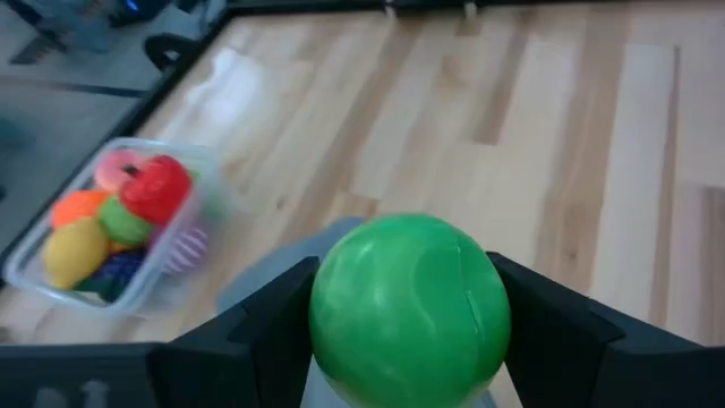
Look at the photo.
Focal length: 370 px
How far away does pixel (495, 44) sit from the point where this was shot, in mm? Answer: around 408 mm
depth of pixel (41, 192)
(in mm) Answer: around 2064 mm
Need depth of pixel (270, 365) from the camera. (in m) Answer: around 0.066 m
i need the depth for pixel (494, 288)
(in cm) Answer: around 7.9 cm
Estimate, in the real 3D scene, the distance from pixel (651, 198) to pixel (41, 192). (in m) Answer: around 2.732 m
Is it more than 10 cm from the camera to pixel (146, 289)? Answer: yes
